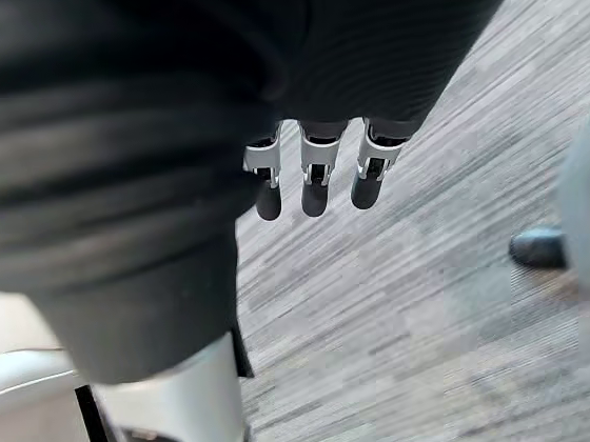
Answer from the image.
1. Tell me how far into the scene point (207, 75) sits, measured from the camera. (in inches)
1.9 in
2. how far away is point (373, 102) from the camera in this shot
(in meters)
0.078 m
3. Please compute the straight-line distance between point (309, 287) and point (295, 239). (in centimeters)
11.1 cm
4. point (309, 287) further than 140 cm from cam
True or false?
false
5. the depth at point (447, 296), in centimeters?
54.0 cm
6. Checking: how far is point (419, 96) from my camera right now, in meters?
0.080 m
